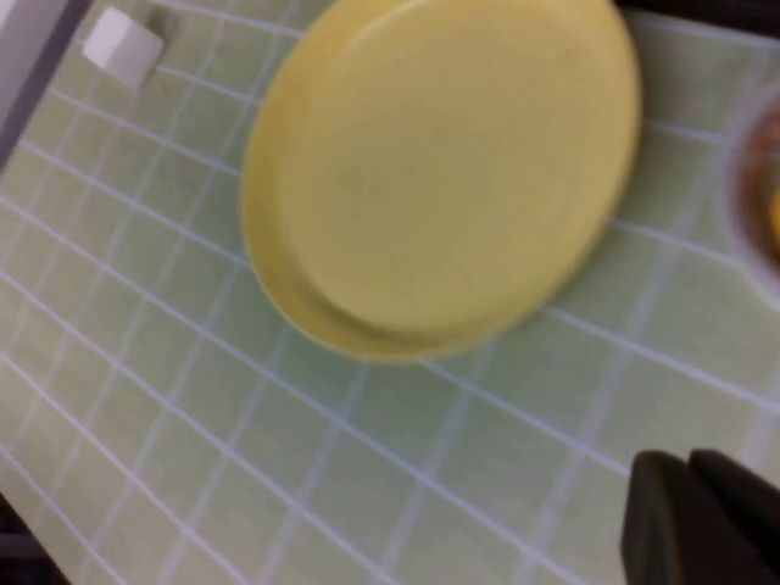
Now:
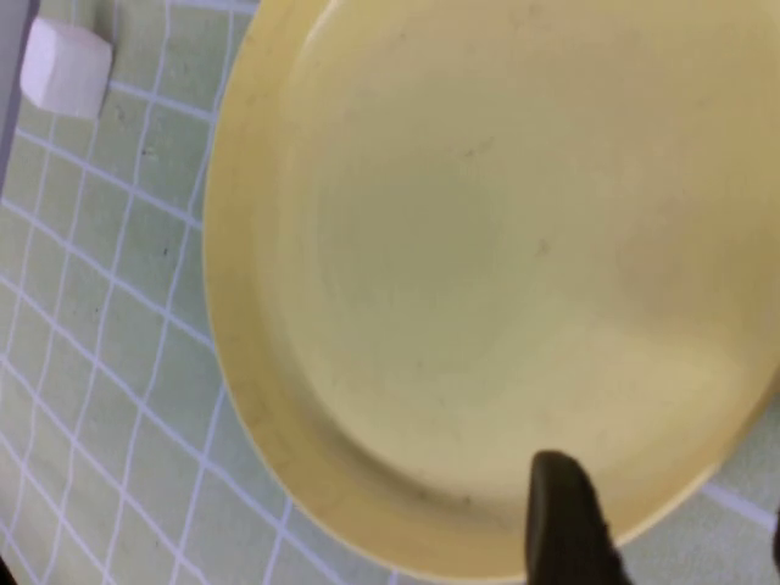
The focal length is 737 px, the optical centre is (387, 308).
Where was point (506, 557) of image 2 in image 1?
[435, 354]
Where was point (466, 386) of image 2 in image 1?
[418, 269]
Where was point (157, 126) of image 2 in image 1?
[197, 100]
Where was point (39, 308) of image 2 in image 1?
[48, 228]
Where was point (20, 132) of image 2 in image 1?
[54, 92]
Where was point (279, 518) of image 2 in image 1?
[265, 363]
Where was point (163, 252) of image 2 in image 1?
[188, 187]
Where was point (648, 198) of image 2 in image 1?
[539, 166]
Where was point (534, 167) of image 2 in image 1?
[477, 146]
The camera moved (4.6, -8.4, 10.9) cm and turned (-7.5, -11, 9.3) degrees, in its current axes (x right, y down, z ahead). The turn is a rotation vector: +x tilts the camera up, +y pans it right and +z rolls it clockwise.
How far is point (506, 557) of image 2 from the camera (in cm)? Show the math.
Match in image 1: (435, 354)
Lens distortion: small
Corrected for the turn = (435, 354) rotated by (7.5, 11, -9.3) degrees = (580, 237)
Parallax in y = 237 - 557 = -320 px
Pixels from centre = 237 - 308 = -71 px
Depth = (focal length × move down - pixels from centre × move ahead) / parallax = (737 × (-8.4) - (-71) × 10.9) / (-320) = (-6190.8 - (-773.9)) / (-320) = -5416.9 / (-320) = 16.9 cm
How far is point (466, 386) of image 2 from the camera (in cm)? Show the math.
Match in image 1: (418, 269)
Lens distortion: small
Corrected for the turn = (418, 269) rotated by (7.5, 11, -9.3) degrees = (549, 152)
Parallax in y = 152 - 386 = -234 px
Pixels from centre = 152 - 308 = -156 px
Depth = (focal length × move down - pixels from centre × move ahead) / parallax = (737 × (-8.4) - (-156) × 10.9) / (-234) = (-6190.8 - (-1700.4)) / (-234) = -4490.4 / (-234) = 19.2 cm
